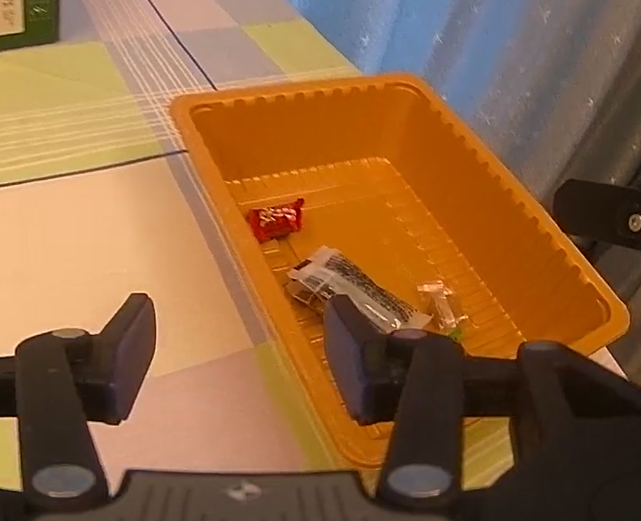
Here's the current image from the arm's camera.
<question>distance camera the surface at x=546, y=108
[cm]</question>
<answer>Roughly 114.3 cm from the viewpoint.</answer>
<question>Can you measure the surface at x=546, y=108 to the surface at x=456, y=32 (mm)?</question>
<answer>My estimate is 258 mm.</answer>
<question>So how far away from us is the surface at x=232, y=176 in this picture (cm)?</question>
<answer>Somewhere near 44.4 cm.</answer>
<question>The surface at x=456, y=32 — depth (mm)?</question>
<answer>Maybe 1041 mm.</answer>
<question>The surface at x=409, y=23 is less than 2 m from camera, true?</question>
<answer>Yes.</answer>
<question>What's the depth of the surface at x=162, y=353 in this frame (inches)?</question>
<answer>It's 13.5 in away.</answer>
